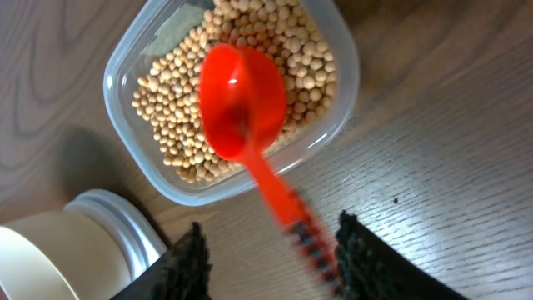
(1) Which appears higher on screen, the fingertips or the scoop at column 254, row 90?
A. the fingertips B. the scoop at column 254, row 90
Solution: B.
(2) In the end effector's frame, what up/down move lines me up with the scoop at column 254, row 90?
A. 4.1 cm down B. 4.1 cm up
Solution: B.
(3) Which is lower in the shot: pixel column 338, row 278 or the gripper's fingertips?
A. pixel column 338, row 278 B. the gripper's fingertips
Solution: A.
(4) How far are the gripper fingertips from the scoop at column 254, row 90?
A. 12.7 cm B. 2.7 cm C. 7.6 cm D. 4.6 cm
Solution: C.
